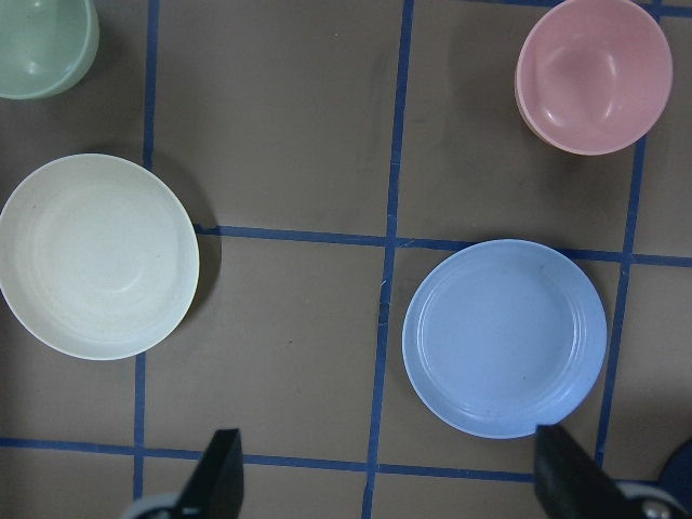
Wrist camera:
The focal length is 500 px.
How far into the scene is the surface at (581, 420), counting from the camera in millimeters? Reply in plain English.
Roughly 528 mm.
Camera distance of the surface at (579, 65) in millimeters? Reply in plain English.
The surface at (579, 65) sits about 476 mm away.
Report the depth value at the surface at (372, 31). Use millimeters. Reply in plain English.
The depth is 486 mm.
What is the Euclidean distance between the surface at (581, 420) and the surface at (258, 111) in millimeters? Reply in plain English.
~459 mm
So how far is the surface at (372, 31) from the surface at (60, 127) in millimeters? Reply in plain English.
I'd say 322 mm.
depth from camera for the surface at (60, 127)
Use millimeters. Reply in plain English.
I'd say 497 mm.
